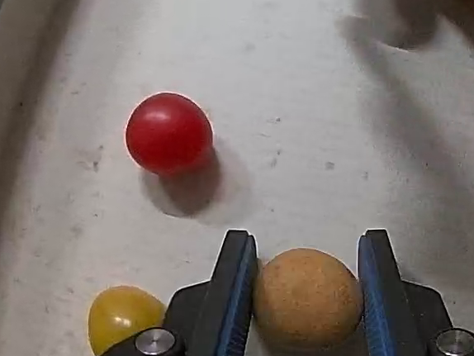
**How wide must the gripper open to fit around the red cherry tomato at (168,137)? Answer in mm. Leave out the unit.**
21

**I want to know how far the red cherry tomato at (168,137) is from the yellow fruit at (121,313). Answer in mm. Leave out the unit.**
44

